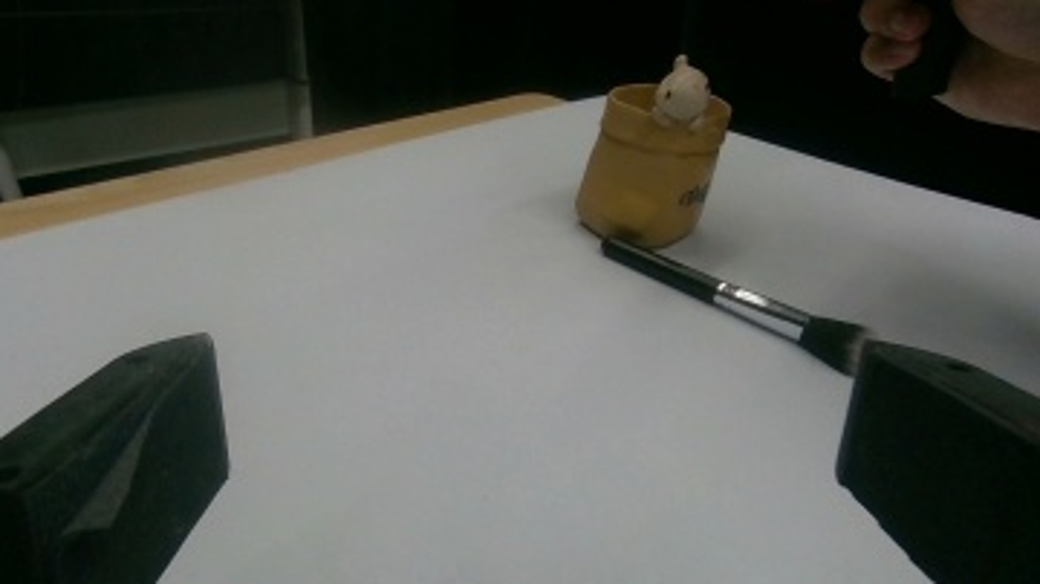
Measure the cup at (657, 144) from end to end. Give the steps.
Actual size ~ 10.2 cm
Opposite edges: (627, 241), (685, 56)
Apparent size = sqrt((685 - 627)**2 + (241 - 56)**2) = 194 px
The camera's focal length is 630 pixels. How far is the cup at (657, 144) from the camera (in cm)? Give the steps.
Distance from the camera = focal length * actual size / apparent size = 630 * 10.2 / 194 = 33.1 cm
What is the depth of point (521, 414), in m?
0.25
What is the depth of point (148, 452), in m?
0.07
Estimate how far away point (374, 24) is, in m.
1.80
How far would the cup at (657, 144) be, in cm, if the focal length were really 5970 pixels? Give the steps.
Distance from the camera = focal length * actual size / apparent size = 5970 * 10.2 / 194 = 313.9 cm
